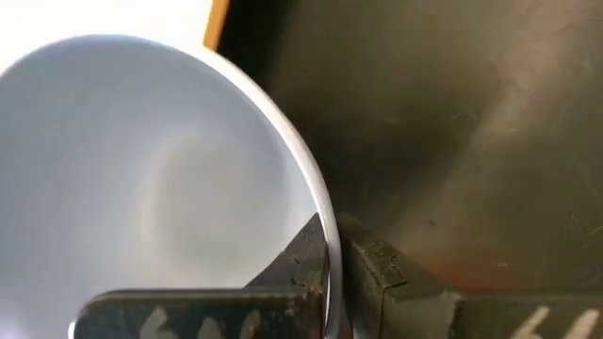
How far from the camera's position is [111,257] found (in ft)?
0.468

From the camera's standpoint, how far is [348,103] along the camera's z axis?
17.8 centimetres

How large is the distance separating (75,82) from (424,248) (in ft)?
0.610

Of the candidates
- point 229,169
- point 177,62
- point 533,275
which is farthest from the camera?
point 533,275

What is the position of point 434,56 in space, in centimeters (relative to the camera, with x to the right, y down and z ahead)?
(6.9, -6.1, 15.9)

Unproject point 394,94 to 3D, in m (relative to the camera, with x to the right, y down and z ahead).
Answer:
(0.050, -0.043, 0.169)

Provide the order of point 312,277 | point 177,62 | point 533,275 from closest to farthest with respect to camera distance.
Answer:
point 312,277 → point 177,62 → point 533,275

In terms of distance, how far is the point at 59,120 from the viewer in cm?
12.2

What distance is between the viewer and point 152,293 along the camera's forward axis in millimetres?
35

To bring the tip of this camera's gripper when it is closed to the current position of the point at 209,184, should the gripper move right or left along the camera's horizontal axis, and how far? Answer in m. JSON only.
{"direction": "left", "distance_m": 0.054}

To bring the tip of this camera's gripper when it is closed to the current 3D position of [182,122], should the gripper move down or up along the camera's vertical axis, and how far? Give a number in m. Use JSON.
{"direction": "up", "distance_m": 0.041}

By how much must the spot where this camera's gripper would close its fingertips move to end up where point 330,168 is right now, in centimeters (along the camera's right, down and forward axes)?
(0.6, -2.2, 7.8)

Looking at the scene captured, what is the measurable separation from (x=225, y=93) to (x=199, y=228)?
6.7 centimetres

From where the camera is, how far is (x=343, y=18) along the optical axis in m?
0.172

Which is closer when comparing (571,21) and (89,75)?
(89,75)

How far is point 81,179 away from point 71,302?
0.054 meters

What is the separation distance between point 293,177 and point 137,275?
0.299 feet

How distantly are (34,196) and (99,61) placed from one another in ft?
0.222

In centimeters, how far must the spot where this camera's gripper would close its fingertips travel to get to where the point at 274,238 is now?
3.8

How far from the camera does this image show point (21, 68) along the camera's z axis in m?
0.103

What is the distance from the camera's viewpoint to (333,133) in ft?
0.601

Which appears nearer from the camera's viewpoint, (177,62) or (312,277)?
(312,277)

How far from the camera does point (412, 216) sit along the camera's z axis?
177 mm

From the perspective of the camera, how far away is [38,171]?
0.127 m

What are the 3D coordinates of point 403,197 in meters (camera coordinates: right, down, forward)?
(0.058, 0.014, 0.176)

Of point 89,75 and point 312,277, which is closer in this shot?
point 312,277

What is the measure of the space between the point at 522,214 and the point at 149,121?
18.8 centimetres
